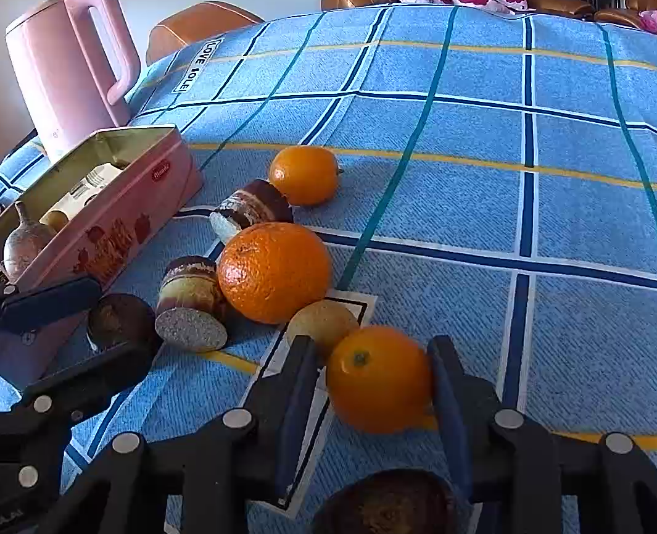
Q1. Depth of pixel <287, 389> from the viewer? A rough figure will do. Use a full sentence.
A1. Seen from the camera, pixel <287, 389> lies at a depth of 9 centimeters.

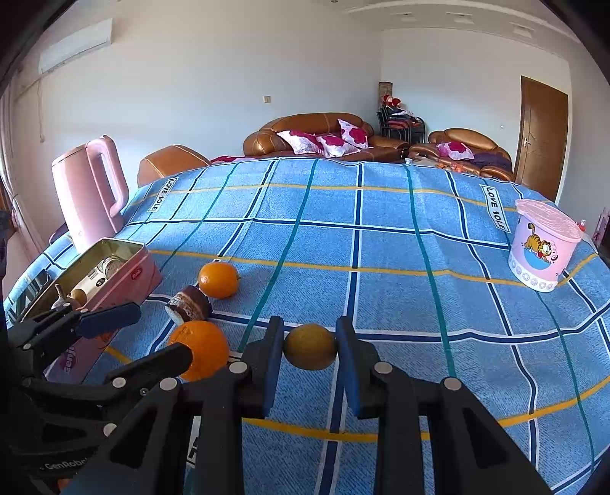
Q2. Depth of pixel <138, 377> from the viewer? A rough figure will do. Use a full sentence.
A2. Seen from the camera, pixel <138, 377> lies at a depth of 8 centimeters.

